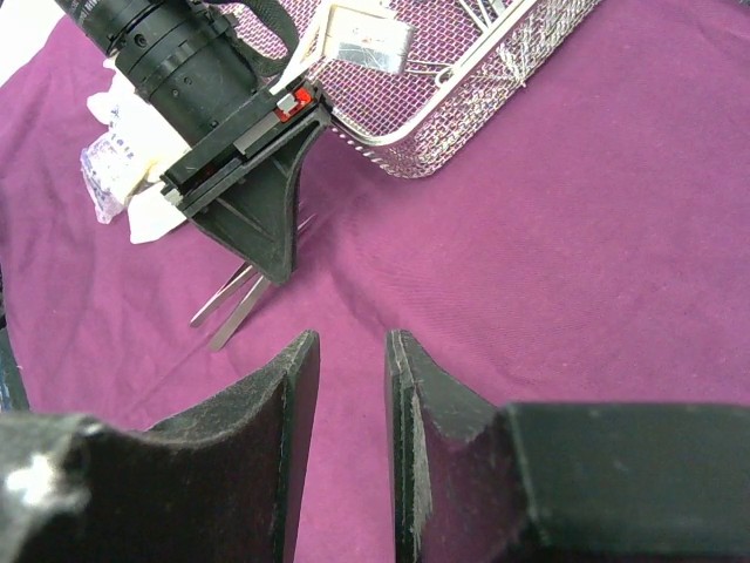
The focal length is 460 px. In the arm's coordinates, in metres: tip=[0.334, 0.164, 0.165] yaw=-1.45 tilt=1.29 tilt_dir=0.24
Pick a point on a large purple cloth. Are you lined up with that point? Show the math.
Large purple cloth: at (568, 264)
Where the gripper would land, going straight down: (449, 399)
Error right in the picture ≈ 0.078 m
Error up in the picture ≈ 0.073 m
Picture right, in the arm's axes = (cos(yaw), sin(yaw)) = (cos(-1.45), sin(-1.45)) = (0.121, -0.993)
Picture up, in the arm's axes = (-sin(yaw), cos(yaw)) = (0.993, 0.121)
Move = error right × picture right + error up × picture up = 0.078 × (0.121, -0.993) + 0.073 × (0.993, 0.121) = (0.082, -0.069) m
Target = tip + move = (0.334, 0.164) + (0.082, -0.069) = (0.416, 0.095) m
Length of the move = √(0.082² + (-0.069)²) = 0.107 m
Lined up (within 0.02 m)? 0.107 ≥ 0.02, so no
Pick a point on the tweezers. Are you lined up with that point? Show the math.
Tweezers: at (227, 292)
Where the gripper would land, going straight down: (449, 399)
Error right in the picture ≈ -0.169 m
Error up in the picture ≈ 0.092 m
Picture right, in the arm's axes = (cos(yaw), sin(yaw)) = (cos(-1.45), sin(-1.45)) = (0.121, -0.993)
Picture up, in the arm's axes = (-sin(yaw), cos(yaw)) = (0.993, 0.121)
Move = error right × picture right + error up × picture up = -0.169 × (0.121, -0.993) + 0.092 × (0.993, 0.121) = (0.071, 0.179) m
Target = tip + move = (0.334, 0.164) + (0.071, 0.179) = (0.405, 0.343) m
Length of the move = √(0.071² + 0.179²) = 0.193 m
Lined up (within 0.02 m)? 0.193 ≥ 0.02, so no
